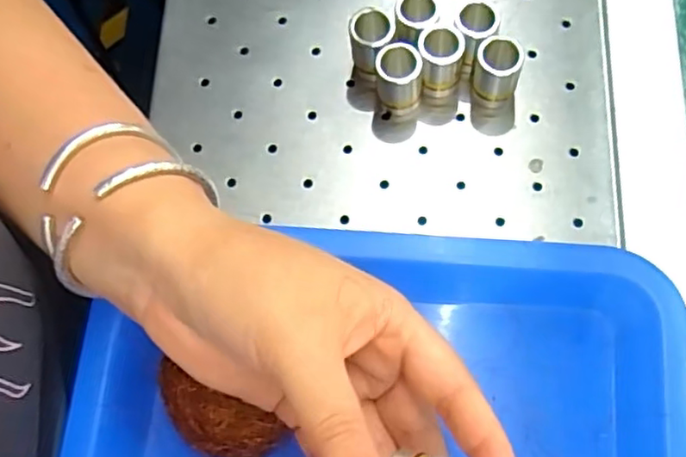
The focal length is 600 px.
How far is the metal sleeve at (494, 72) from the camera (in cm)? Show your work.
Edges: (504, 37), (488, 109)
Physical size ≈ 3.7 cm
Size in the image = √((504 − 488)² + (109 − 37)²) = 74 px
Distance from the camera = focal length × physical size ÷ size in the image = 600 × 3.7 ÷ 74 = 30.0 cm
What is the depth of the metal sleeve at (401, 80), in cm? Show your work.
Edges: (399, 41), (399, 118)
Physical size ≈ 3.9 cm
Size in the image = 118 − 41 = 77 px
Distance from the camera = focal length × physical size ÷ size in the image = 600 × 3.9 ÷ 77 = 30.4 cm
